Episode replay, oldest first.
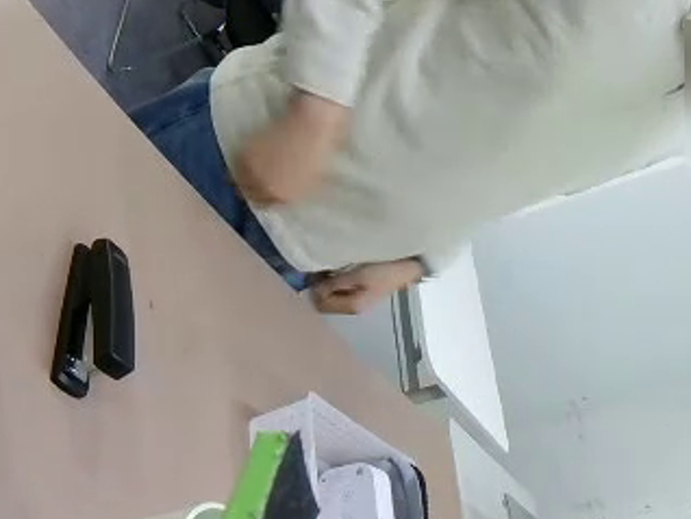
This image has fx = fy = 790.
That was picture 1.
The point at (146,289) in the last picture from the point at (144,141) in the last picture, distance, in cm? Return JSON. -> {"estimate_cm": 15.2}
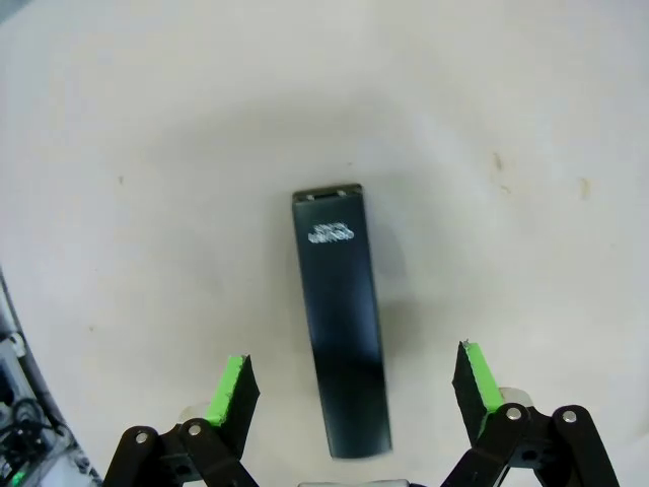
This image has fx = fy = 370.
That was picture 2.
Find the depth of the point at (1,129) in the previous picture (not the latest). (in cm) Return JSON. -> {"estimate_cm": 54.4}
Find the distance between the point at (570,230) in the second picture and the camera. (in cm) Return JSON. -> {"estimate_cm": 17.3}
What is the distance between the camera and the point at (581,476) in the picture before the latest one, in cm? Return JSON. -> {"estimate_cm": 339.3}
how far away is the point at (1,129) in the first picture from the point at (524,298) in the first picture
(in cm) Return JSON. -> {"estimate_cm": 263.0}
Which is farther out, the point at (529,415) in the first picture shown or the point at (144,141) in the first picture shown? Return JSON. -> {"estimate": "point at (529,415) in the first picture shown"}
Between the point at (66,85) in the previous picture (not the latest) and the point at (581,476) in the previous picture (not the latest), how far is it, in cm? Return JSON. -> {"estimate_cm": 325.4}
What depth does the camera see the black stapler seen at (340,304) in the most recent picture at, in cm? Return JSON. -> {"estimate_cm": 13.7}
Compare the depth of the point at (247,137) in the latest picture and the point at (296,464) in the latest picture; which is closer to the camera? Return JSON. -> {"estimate": "point at (247,137) in the latest picture"}
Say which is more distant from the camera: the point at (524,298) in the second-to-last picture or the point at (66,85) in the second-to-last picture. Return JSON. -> {"estimate": "point at (524,298) in the second-to-last picture"}
